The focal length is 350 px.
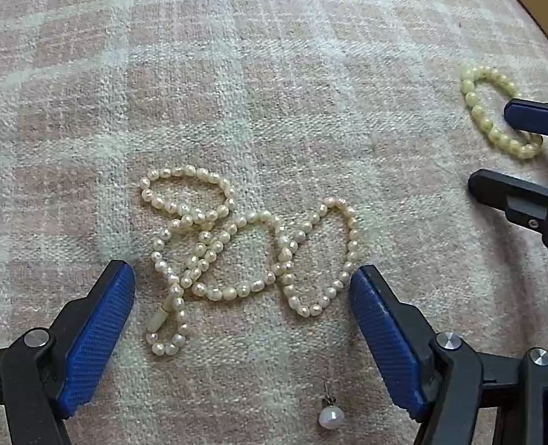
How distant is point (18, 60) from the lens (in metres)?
0.118

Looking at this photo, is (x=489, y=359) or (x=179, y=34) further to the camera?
(x=179, y=34)

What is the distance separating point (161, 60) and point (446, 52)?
5.96 inches

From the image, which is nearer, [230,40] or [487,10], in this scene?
[230,40]

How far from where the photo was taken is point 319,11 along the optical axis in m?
0.154

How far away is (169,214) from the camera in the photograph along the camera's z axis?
0.386ft

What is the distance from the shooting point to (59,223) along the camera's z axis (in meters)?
0.109

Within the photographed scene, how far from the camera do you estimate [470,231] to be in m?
0.138

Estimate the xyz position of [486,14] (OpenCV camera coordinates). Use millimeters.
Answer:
(157, -139, 185)

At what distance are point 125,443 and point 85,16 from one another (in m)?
0.182

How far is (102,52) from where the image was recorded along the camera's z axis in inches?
4.99

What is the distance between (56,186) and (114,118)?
0.035 meters

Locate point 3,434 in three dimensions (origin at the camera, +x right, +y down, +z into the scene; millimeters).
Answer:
(-96, 86, 85)

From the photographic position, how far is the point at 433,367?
71 millimetres

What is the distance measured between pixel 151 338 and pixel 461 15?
9.68 inches

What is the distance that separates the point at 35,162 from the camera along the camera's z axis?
0.111 m

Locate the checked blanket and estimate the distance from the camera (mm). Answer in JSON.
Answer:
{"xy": [180, 43], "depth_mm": 135}

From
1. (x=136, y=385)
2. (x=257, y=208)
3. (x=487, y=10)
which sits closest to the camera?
(x=136, y=385)

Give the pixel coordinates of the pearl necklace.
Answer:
(237,255)
